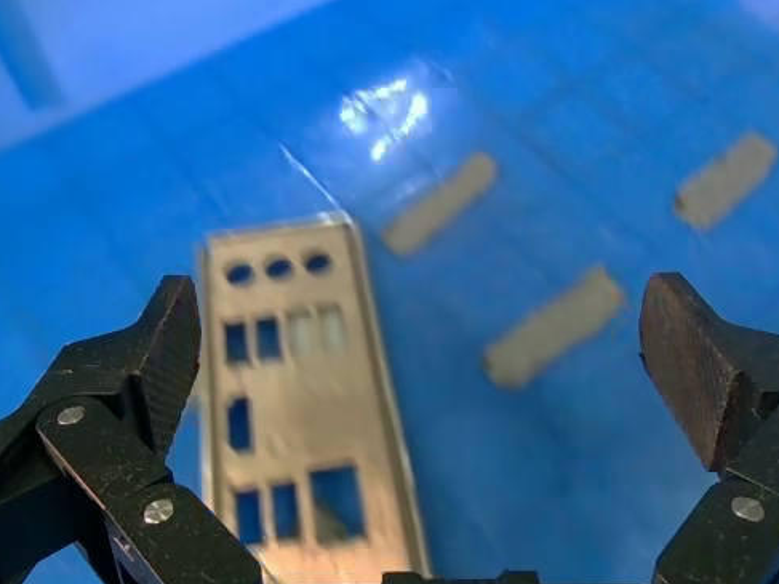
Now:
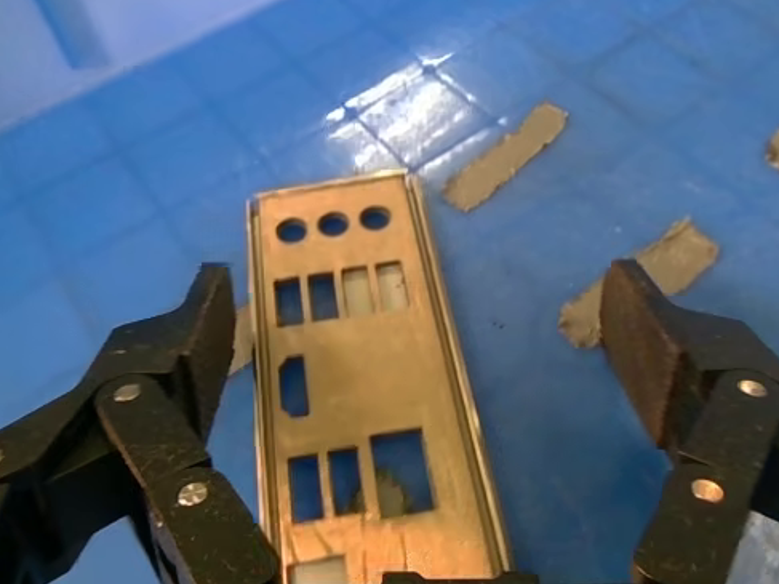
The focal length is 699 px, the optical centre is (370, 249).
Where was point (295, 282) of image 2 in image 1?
[241, 323]
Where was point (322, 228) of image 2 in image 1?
[268, 271]
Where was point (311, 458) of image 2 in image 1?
[254, 492]
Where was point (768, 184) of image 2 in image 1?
[673, 233]
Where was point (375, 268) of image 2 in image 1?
[317, 310]
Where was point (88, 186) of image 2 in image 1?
[45, 227]
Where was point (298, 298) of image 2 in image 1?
[244, 339]
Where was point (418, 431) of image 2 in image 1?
[353, 466]
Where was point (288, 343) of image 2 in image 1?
[234, 382]
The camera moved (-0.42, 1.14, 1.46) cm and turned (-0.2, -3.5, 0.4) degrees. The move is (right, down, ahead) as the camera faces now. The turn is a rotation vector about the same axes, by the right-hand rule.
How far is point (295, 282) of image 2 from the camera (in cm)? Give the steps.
In image 1: (241, 323)
Lens distortion: small
Without the rotation = (241, 323) rotated by (0.2, 3.5, -0.4) degrees = (285, 321)
Parallax in y = 321 - 282 = 39 px
Pixels from centre = 321 - 249 = 72 px
Depth = (focal length * move down - pixels from centre * move ahead) / parallax = (699 * 1.14 - 72 * 1.46) / 39 = (796.86 - 105.12) / 39 = 691.74 / 39 = 17.7 cm
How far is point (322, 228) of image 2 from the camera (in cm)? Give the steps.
In image 1: (268, 271)
Lens distortion: small
Without the rotation = (268, 271) rotated by (0.2, 3.5, -0.4) degrees = (311, 269)
Parallax in y = 269 - 228 = 41 px
Pixels from centre = 269 - 249 = 20 px
Depth = (focal length * move down - pixels from centre * move ahead) / parallax = (699 * 1.14 - 20 * 1.46) / 41 = (796.86 - 29.2) / 41 = 767.66 / 41 = 18.7 cm
